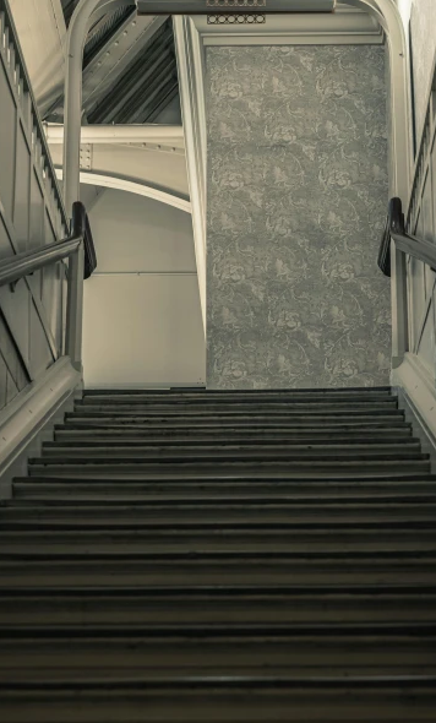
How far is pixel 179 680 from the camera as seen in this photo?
2937 mm

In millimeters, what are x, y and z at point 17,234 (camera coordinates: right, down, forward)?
(-970, -614, 5533)

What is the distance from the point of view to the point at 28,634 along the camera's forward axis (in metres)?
3.24

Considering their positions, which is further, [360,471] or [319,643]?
[360,471]

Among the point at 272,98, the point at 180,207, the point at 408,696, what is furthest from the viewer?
the point at 180,207

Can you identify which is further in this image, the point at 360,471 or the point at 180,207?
the point at 180,207

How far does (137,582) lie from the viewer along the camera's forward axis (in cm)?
373

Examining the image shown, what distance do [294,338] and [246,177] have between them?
154cm

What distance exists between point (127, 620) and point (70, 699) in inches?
23.5

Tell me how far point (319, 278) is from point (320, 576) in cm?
654

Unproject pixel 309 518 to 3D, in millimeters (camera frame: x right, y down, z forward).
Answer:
(332, 571, 4195)

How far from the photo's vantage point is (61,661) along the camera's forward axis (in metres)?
3.18

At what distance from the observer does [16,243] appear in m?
5.49

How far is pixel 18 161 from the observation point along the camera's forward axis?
5647 mm

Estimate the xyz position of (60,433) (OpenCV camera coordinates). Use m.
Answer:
(-0.74, 0.34, 5.42)

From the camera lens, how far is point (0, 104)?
17.2 ft

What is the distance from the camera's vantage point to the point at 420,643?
125 inches

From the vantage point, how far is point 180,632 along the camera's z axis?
10.6 feet

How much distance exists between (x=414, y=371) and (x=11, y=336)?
2092 millimetres

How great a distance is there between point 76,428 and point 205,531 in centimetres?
161

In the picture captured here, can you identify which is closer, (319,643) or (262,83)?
(319,643)

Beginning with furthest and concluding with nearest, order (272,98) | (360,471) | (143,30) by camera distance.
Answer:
(143,30)
(272,98)
(360,471)

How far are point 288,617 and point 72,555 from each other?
0.79 meters
